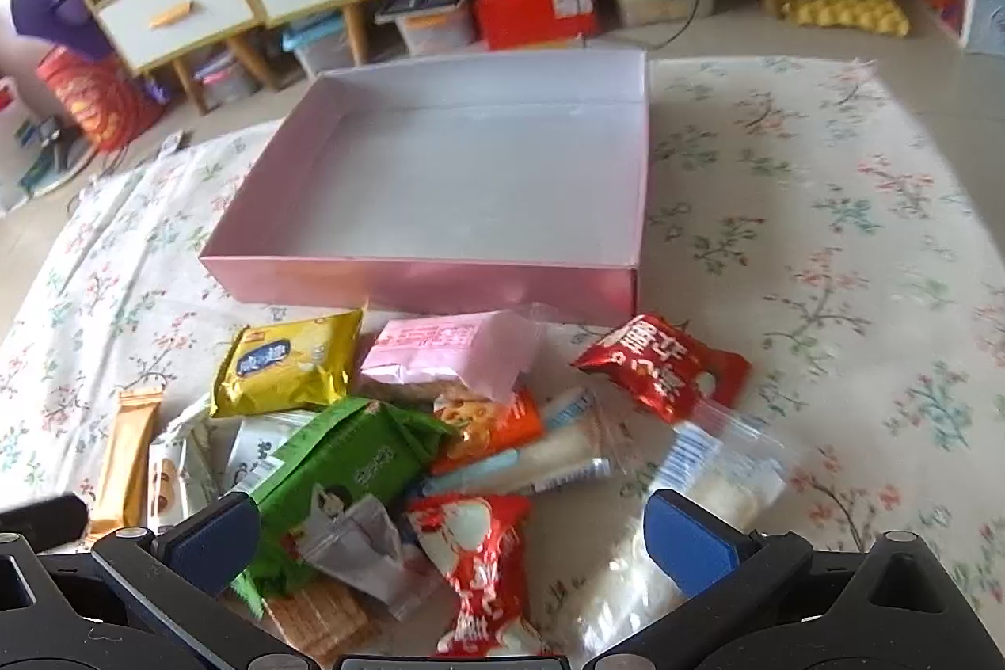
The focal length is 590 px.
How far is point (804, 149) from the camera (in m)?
0.315
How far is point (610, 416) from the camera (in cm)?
25.2
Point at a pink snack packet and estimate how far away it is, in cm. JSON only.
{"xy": [454, 355], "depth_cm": 24.1}
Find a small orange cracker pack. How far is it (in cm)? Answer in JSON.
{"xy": [489, 427], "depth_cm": 24.6}
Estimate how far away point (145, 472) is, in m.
0.309
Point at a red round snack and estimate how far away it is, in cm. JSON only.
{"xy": [652, 359], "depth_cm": 23.7}
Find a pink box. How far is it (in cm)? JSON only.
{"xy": [476, 180], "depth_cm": 37.0}
